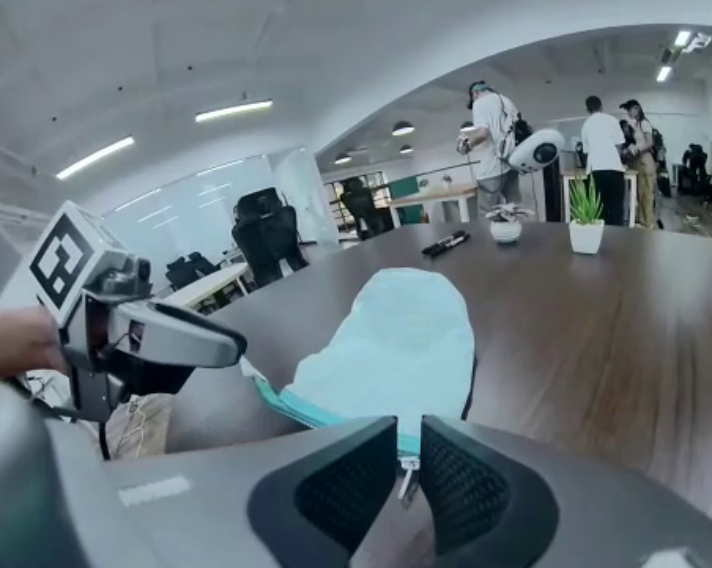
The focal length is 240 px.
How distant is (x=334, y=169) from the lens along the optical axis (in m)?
5.128

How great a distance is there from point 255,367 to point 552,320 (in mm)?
353

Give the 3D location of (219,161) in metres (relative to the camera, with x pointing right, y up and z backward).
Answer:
(-2.572, 2.235, -4.047)

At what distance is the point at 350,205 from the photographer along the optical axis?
2943 mm

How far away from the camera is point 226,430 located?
207 mm

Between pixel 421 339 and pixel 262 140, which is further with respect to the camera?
pixel 262 140

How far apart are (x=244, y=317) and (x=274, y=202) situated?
1459mm

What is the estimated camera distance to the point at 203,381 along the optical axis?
0.311m

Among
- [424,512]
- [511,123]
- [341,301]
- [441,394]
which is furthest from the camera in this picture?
[511,123]

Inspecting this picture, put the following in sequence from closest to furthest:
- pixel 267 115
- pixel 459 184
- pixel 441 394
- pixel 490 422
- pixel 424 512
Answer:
pixel 424 512 < pixel 490 422 < pixel 441 394 < pixel 459 184 < pixel 267 115

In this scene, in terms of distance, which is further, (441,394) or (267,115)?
(267,115)

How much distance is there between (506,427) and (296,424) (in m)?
0.166

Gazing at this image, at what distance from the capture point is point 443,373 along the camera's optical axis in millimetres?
171

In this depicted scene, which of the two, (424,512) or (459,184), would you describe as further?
(459,184)

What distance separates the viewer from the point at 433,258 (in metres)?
0.458

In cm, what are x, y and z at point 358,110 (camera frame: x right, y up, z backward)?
(-7.4, 277.5, -343.0)

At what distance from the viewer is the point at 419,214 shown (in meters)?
3.163

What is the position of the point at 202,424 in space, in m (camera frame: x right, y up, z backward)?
(-0.176, -0.147, -0.226)

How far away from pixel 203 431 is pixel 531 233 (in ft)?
2.071

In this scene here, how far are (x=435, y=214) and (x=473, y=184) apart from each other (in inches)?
40.41

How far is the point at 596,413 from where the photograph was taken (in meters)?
0.090

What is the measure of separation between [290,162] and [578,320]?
547.4cm

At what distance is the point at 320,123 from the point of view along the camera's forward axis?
4281 mm
